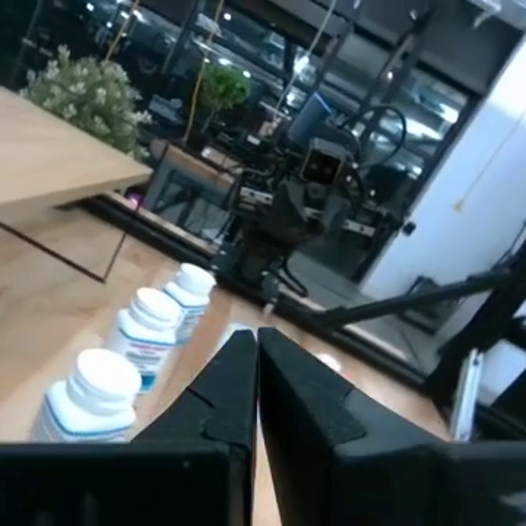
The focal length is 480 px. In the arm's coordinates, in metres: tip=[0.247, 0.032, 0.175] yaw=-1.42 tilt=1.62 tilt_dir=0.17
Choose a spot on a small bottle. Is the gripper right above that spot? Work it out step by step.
Small bottle: pixel (86, 408)
Spot straight below the gripper: below the picture
Error right in the picture ≈ -0.021 m
Error up in the picture ≈ 0.122 m
Picture right, in the arm's axes = (cos(yaw), sin(yaw)) = (cos(-1.42), sin(-1.42)) = (0.150, -0.989)
Picture up, in the arm's axes = (-sin(yaw), cos(yaw)) = (0.989, 0.150)
Move = error right * picture right + error up * picture up = -0.021 * (0.150, -0.989) + 0.122 * (0.989, 0.150) = (0.118, 0.039) m
Goal = tip + move = (0.247, 0.032) + (0.118, 0.039) = (0.365, 0.071) m
Length of the move = sqrt(0.118^2 + 0.039^2) = 0.124 m
Lined up (within 0.02 m)? 0.124 >= 0.02, so no
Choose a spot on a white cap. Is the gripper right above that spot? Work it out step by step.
White cap: pixel (195, 279)
Spot straight below the gripper: below the picture
Error right in the picture ≈ 0.026 m
Error up in the picture ≈ 0.361 m
Picture right, in the arm's axes = (cos(yaw), sin(yaw)) = (cos(-1.42), sin(-1.42)) = (0.150, -0.989)
Picture up, in the arm's axes = (-sin(yaw), cos(yaw)) = (0.989, 0.150)
Move = error right * picture right + error up * picture up = 0.026 * (0.150, -0.989) + 0.361 * (0.989, 0.150) = (0.361, 0.028) m
Goal = tip + move = (0.247, 0.032) + (0.361, 0.028) = (0.608, 0.060) m
Length of the move = sqrt(0.361^2 + 0.028^2) = 0.362 m
Lined up (within 0.02 m)? 0.362 >= 0.02, so no
